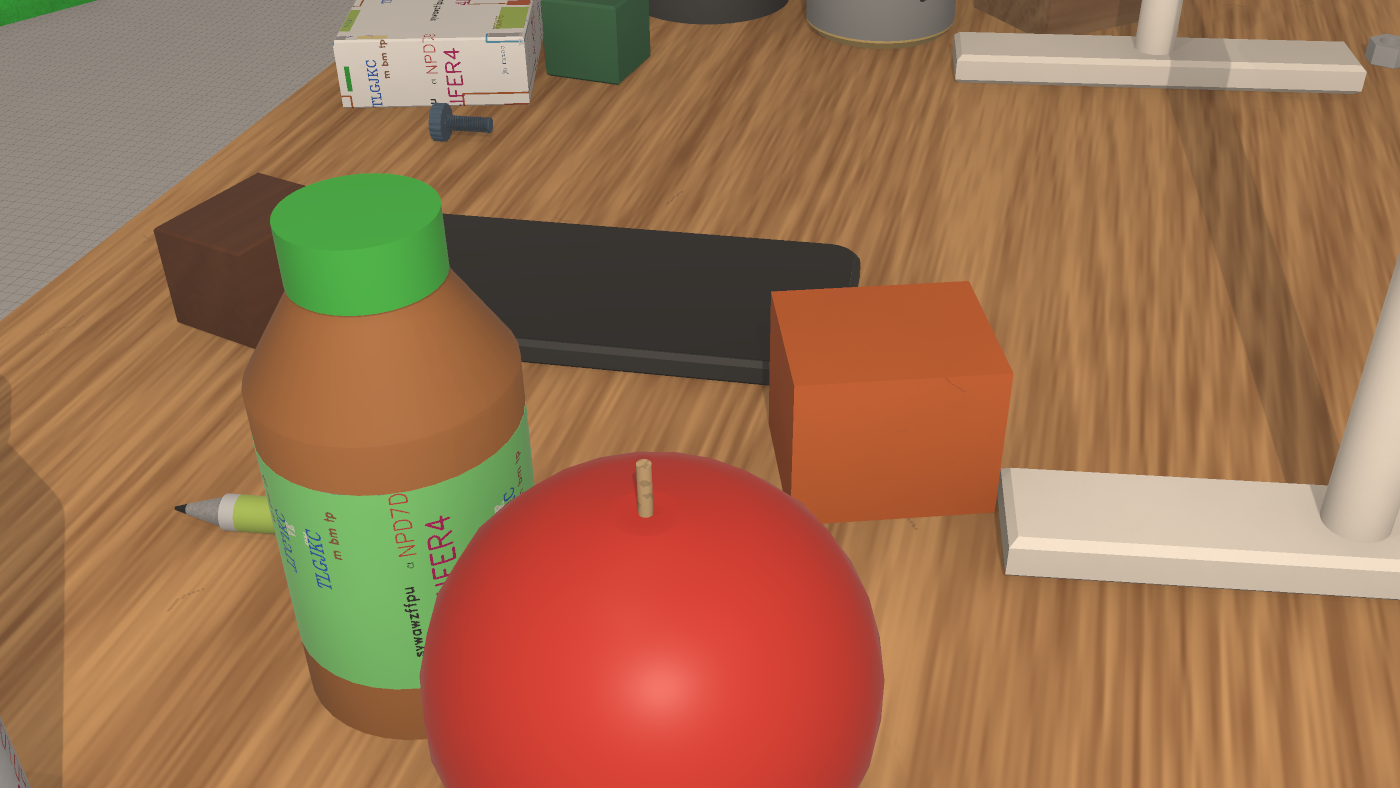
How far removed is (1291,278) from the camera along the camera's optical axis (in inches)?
17.34

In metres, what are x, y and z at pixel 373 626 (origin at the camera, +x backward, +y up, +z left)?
(-0.272, -0.045, 0.063)

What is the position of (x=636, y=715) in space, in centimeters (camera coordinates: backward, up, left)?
(-21.1, -4.9, 1.0)

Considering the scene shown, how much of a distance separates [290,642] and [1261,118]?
0.417 metres

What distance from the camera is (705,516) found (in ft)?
0.757

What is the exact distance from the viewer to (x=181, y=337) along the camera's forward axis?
1.380 feet

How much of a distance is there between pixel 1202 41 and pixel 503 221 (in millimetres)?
308

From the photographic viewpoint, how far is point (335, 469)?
0.821 feet

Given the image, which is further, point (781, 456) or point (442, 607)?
point (781, 456)

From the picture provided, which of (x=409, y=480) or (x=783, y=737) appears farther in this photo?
(x=409, y=480)

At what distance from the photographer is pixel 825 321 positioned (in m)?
0.344

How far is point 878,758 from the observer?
284 mm

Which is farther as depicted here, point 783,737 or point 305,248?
point 305,248

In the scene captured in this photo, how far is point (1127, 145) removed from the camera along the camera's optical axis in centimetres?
52.3

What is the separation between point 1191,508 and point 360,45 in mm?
368

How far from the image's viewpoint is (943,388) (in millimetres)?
325

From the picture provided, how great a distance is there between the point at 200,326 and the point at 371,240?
0.205 m

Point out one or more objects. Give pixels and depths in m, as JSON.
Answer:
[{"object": "block", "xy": [887, 401], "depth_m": 0.326}, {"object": "nut", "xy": [1384, 51], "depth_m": 0.580}]
